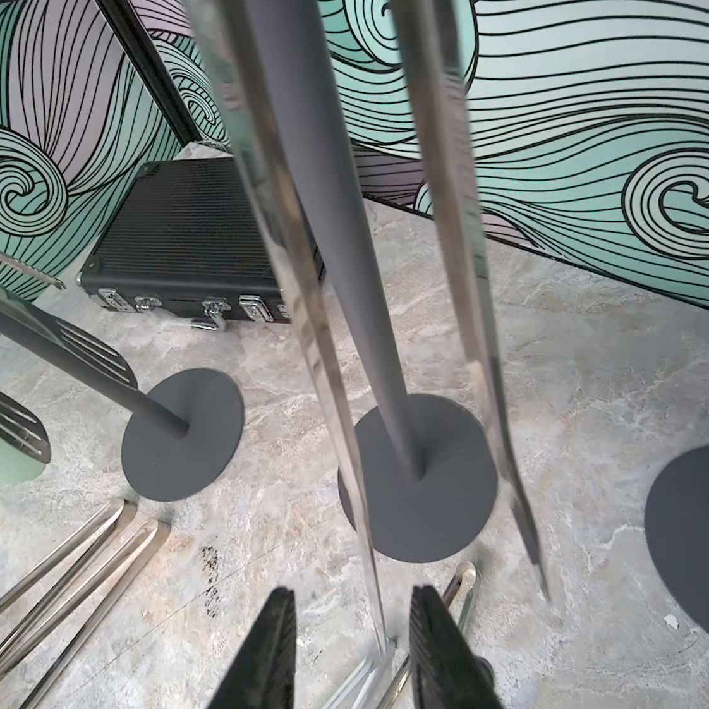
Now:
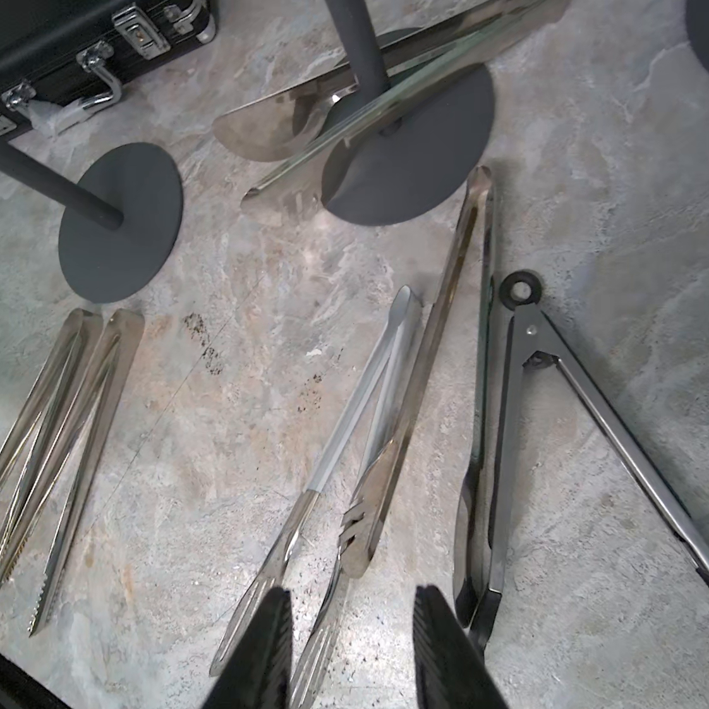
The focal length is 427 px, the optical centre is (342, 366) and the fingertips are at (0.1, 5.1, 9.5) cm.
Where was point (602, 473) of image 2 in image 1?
out of view
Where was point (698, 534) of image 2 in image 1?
out of view
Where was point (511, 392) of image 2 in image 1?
out of view
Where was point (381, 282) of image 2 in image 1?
[370, 605]
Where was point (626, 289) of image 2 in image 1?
out of view
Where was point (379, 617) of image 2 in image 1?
out of view
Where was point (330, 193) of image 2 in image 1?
[352, 505]
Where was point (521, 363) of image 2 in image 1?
out of view
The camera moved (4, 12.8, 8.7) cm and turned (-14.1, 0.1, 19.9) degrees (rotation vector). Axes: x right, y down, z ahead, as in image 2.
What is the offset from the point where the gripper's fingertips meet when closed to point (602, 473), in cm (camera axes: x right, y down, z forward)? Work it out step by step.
Match in image 1: out of view, so can't triangulate
Estimated depth: about 22.8 cm
Right of the camera: about 13.9 cm
Down from the camera: about 5.3 cm
Offset = (right, down, depth) - fingertips = (13.9, 5.3, 22.8) - (0.1, 5.1, 9.5) = (13.8, 0.2, 13.3) cm
Between the fingers? no
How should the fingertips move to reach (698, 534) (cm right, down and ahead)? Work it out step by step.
Match in image 1: out of view, so can't triangulate
Estimated depth: about 20.2 cm
Right of the camera: about 16.8 cm
Down from the camera: about 7.4 cm
Offset = (right, down, depth) - fingertips = (16.8, 7.4, 20.2) - (0.1, 5.1, 9.5) = (16.7, 2.3, 10.7) cm
Between the fingers? no
